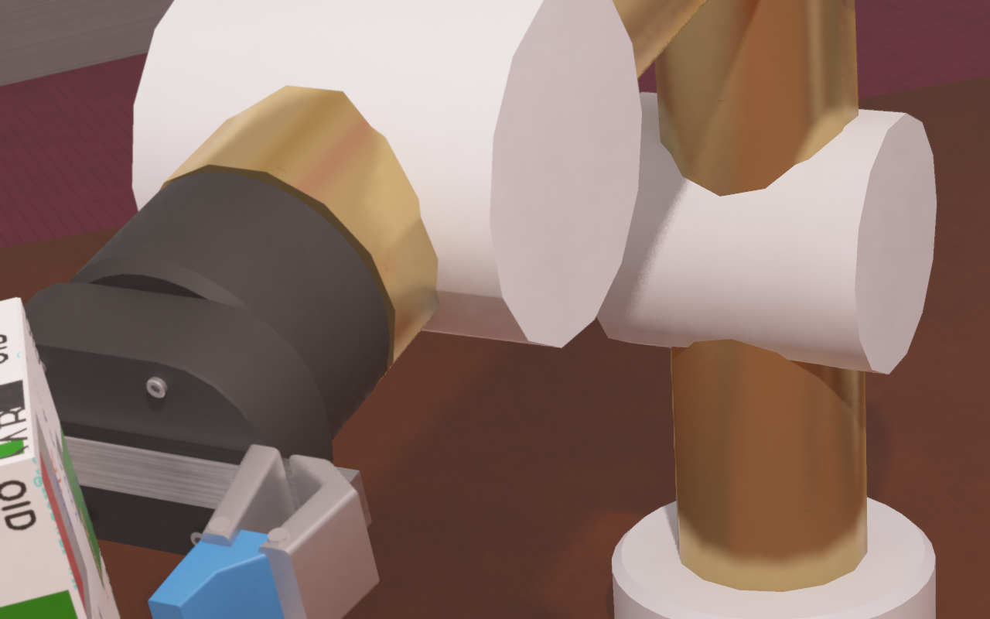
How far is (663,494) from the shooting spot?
1221 millimetres

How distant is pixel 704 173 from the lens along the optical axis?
997mm

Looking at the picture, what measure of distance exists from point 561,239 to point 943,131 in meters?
0.989

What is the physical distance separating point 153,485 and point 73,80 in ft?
12.271

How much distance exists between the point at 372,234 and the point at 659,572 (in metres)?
0.427

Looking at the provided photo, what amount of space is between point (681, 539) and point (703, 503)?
1.10 inches

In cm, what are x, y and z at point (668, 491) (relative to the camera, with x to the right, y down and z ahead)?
(7.7, 8.1, 122.3)

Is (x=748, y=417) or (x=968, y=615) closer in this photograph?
(x=748, y=417)

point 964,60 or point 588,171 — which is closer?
point 588,171

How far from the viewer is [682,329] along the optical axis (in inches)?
40.26

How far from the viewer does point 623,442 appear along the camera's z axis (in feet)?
4.181

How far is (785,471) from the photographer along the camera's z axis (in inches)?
40.70

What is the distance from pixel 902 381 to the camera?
132.2cm

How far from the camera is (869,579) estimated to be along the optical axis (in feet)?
3.466

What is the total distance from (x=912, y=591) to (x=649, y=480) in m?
0.206

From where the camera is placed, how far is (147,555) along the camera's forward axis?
1.195 m

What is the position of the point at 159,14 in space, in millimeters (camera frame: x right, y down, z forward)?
(-541, -476, 4428)

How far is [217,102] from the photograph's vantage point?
713 mm

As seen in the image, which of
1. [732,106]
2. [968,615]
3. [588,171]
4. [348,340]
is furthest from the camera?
[968,615]

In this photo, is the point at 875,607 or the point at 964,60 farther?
the point at 964,60

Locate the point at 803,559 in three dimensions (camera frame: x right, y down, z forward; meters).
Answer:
(0.118, 0.095, 1.049)

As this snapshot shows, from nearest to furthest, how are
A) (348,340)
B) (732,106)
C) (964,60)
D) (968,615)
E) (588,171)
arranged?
1. (348,340)
2. (588,171)
3. (732,106)
4. (968,615)
5. (964,60)

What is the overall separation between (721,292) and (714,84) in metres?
0.078
